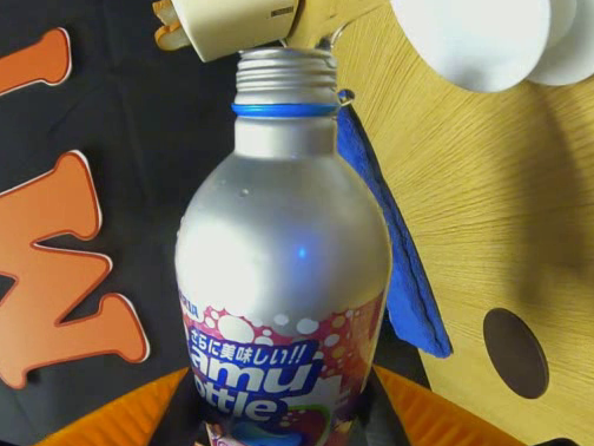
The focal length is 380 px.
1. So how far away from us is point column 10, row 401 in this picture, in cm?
41.9 centimeters
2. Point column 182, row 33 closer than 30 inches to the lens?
Yep
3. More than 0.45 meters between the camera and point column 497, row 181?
Nope
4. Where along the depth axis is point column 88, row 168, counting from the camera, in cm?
49.9 centimeters
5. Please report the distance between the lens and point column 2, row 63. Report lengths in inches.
18.4 inches
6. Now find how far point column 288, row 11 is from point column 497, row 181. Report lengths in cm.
37.8 centimeters
